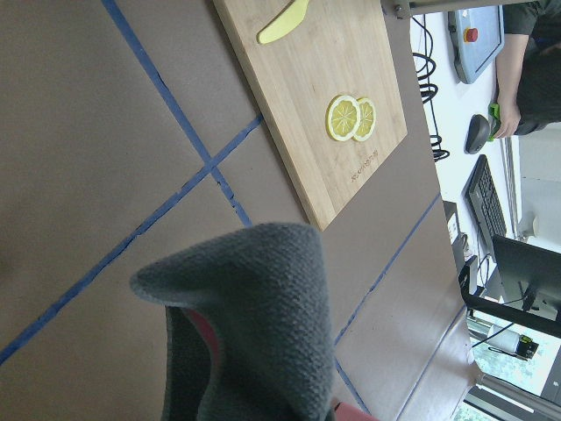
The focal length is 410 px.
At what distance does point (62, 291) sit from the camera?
34.7cm

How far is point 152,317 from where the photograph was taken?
414 millimetres

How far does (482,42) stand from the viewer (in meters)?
1.000

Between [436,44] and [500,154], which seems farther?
[500,154]

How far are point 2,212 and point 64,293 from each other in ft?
0.280

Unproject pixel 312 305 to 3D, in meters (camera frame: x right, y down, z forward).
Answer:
(0.011, 0.032, 0.140)

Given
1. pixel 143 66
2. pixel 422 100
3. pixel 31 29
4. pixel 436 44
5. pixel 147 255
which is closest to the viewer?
pixel 31 29

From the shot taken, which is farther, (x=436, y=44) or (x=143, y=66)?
(x=436, y=44)

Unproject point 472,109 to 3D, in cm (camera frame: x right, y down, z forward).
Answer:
(51.3, -27.7, 109.0)

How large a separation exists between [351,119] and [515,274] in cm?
85.0

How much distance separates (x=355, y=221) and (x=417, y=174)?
0.190 m

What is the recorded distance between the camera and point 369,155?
0.598 m

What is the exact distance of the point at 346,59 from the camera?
51.5 cm

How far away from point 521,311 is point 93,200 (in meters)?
1.186

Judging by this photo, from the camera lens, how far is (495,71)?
114.8cm

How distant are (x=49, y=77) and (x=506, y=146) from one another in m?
1.400

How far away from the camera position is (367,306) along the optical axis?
2.360ft

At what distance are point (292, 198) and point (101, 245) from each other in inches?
9.50

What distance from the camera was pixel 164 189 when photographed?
15.50 inches

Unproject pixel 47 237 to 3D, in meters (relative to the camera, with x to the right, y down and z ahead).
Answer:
(-0.189, 0.020, 0.330)

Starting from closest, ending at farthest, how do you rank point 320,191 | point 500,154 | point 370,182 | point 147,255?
point 147,255
point 320,191
point 370,182
point 500,154

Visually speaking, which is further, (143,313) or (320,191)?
(320,191)

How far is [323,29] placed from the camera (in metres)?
0.475
